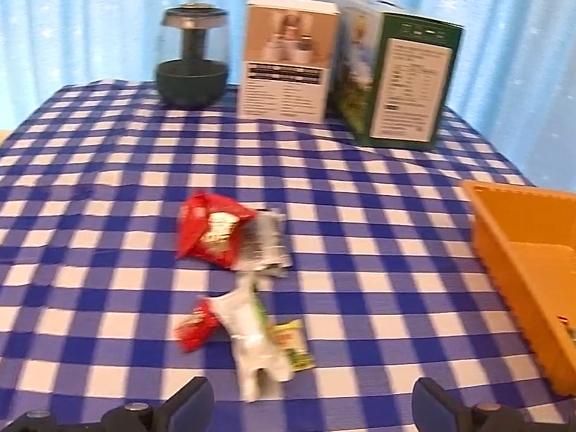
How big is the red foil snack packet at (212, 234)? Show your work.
Actual size ≈ 6.3 cm
Endpoints: (207, 260), (222, 196)
Size in pixels = sqrt((222 - 207)^2 + (260 - 196)^2) = 66 px
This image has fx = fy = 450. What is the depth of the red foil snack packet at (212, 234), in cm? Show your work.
Distance = focal length * actual size / size in pixels = 450 * 6.3 / 66 = 43.0 cm
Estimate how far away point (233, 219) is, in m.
0.398
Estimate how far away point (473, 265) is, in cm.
46.2
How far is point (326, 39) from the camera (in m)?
0.598
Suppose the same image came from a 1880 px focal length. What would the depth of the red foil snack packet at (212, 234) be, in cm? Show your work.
Distance = focal length * actual size / size in pixels = 1880 * 6.3 / 66 = 179.5 cm
